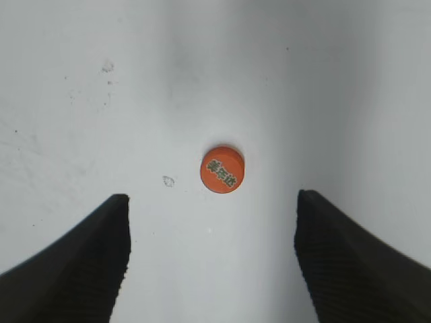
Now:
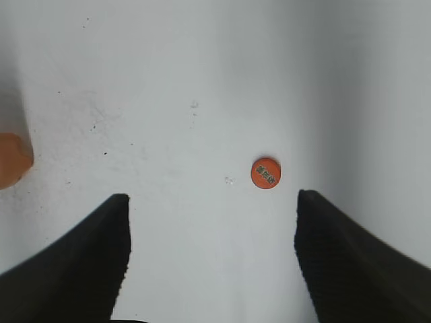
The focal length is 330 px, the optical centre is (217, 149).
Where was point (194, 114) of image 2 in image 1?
[109, 84]
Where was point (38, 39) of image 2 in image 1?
out of view
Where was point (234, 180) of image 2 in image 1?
[176, 180]
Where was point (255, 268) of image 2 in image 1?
[213, 297]
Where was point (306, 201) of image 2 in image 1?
on the gripper
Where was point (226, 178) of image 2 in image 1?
[165, 179]
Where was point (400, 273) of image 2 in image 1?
on the gripper
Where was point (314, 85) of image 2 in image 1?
[292, 33]
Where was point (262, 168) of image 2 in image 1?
[216, 164]
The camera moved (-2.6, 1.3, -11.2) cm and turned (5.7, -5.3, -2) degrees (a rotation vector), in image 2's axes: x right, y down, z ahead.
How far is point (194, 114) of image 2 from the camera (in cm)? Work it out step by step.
Same point in image 1: (109, 84)
Lens distortion: small
Corrected for the turn = (109, 84) rotated by (-5.7, 5.3, 2) degrees = (145, 116)
Parallax in x = 145 - 194 = -49 px
Pixels from centre = 145 - 217 = -72 px
Depth = (focal length * move right - pixels from centre * move ahead) / parallax = (330 * (-2.6) - (-72) * (-11.2)) / (-49) = (-858 - 806.4) / (-49) = -1664.4 / (-49) = 34.0 cm
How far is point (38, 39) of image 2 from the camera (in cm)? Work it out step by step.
Same point in image 1: out of view, so can't triangulate
Depth: about 34.9 cm
